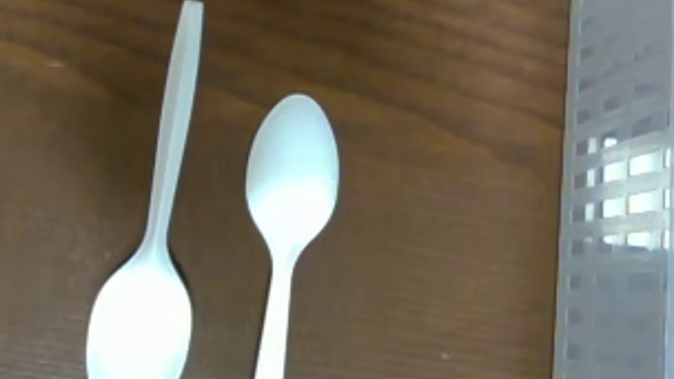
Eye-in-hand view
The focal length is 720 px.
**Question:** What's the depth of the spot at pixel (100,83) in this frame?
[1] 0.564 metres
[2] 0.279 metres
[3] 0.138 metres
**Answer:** [2] 0.279 metres

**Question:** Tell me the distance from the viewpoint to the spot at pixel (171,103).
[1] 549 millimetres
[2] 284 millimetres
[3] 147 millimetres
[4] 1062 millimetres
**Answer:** [2] 284 millimetres

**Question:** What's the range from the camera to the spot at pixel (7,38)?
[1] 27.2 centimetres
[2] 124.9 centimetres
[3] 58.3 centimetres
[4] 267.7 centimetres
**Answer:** [1] 27.2 centimetres

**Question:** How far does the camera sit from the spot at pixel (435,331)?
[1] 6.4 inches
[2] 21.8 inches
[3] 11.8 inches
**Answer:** [3] 11.8 inches

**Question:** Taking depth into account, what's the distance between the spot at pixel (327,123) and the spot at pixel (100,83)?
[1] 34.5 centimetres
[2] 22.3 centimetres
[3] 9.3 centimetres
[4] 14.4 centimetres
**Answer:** [3] 9.3 centimetres

